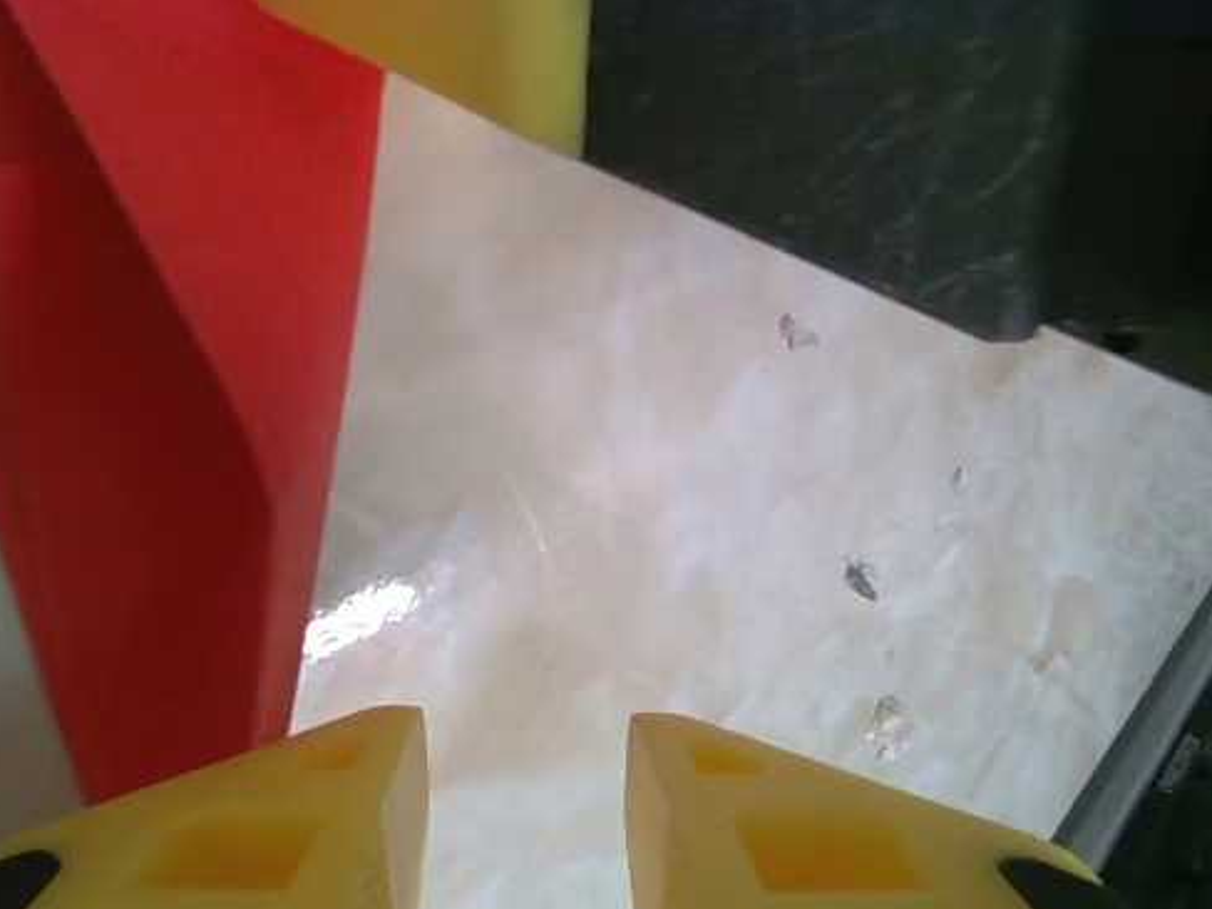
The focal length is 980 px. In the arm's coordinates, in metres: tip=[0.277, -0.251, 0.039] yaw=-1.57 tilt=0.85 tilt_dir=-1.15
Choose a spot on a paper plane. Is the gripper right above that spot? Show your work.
Paper plane: pixel (162, 416)
Going straight down, the gripper lands at: (365, 676)
Gap right in the image ≈ -0.023 m
Gap up in the image ≈ 0.032 m
Image right, in the arm's axes = (cos(yaw), sin(yaw)) = (cos(-1.57), sin(-1.57)) = (0.001, -1.000)
Image up, in the arm's axes = (-sin(yaw), cos(yaw)) = (1.000, 0.001)
Move = gap right × image right + gap up × image up = -0.023 × (0.001, -1.000) + 0.032 × (1.000, 0.001) = (0.032, 0.023) m
Target = tip + move = (0.277, -0.251) + (0.032, 0.023) = (0.309, -0.228) m
Length of the move = √(0.032² + 0.023²) = 0.039 m
Lined up (within 0.02 m)? 0.039 ≥ 0.02, so no
